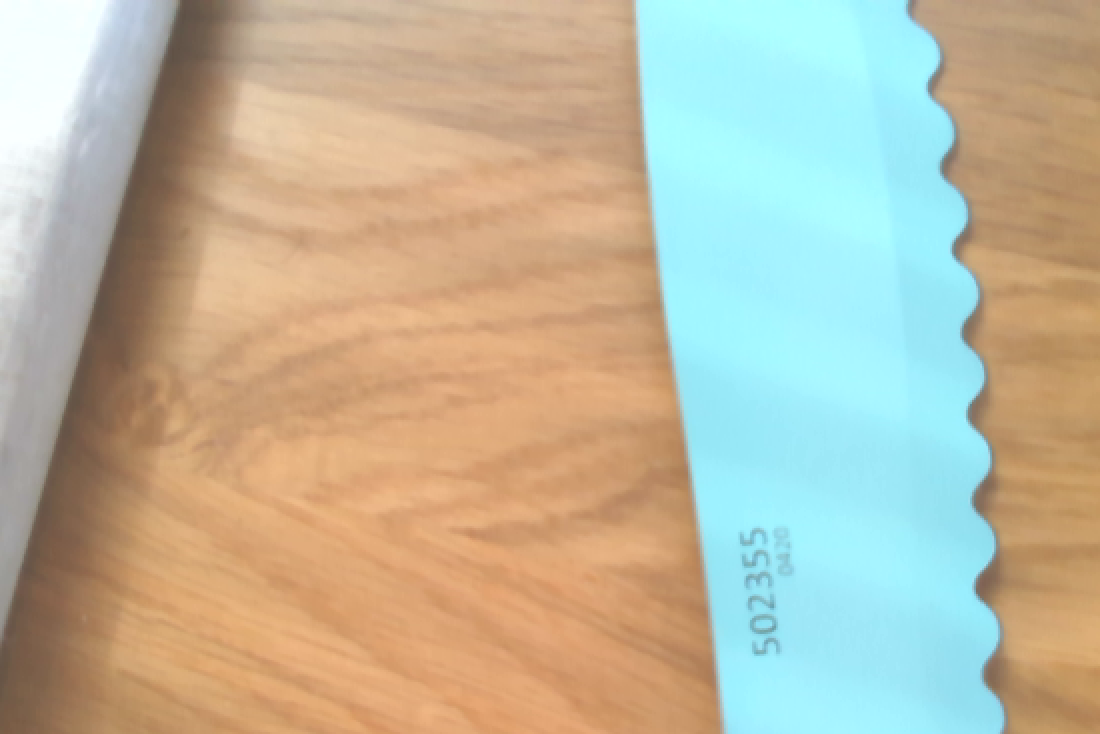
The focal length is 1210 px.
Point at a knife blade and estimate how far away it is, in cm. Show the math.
Location: (825, 503)
Endpoints: (695, 491), (990, 462)
Size in pixels = sqrt((990 - 695)**2 + (491 - 462)**2) = 296 px
True size ~ 3.6 cm
Depth = focal length * true size / size in pixels = 1210 * 3.6 / 296 = 14.7 cm
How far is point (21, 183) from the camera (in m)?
0.141
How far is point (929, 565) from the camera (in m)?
0.145
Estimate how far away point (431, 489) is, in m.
0.152
